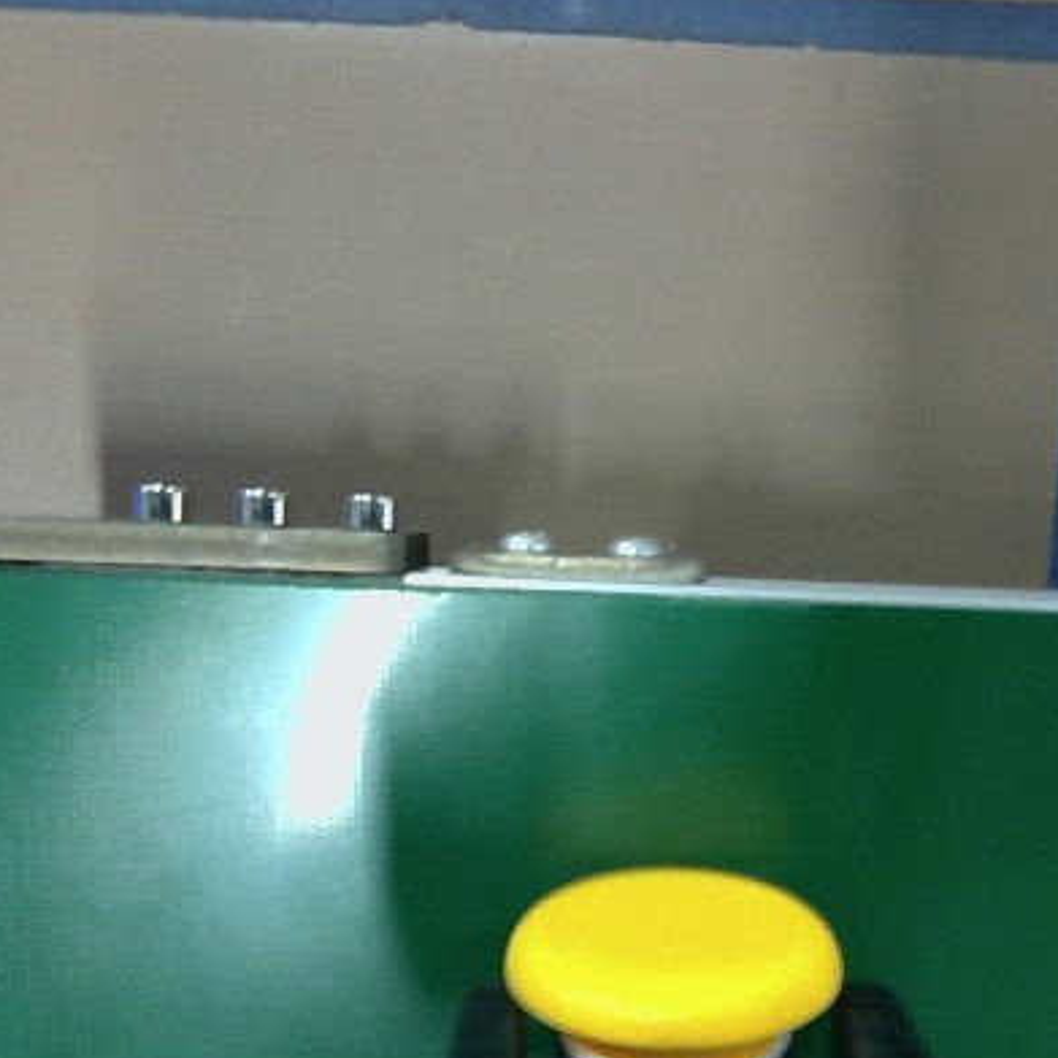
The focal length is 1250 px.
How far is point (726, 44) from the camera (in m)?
0.223
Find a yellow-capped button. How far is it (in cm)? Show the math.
Position in the image: (672, 945)
Opposite edges: (508, 946), (836, 987)
Size in pixels = sqrt((836 - 508)**2 + (987 - 946)**2) = 331 px
Real size ~ 3.9 cm
Depth = focal length * real size / size in pixels = 1250 * 3.9 / 331 = 14.7 cm
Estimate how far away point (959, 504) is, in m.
0.230
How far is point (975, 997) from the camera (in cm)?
17.0
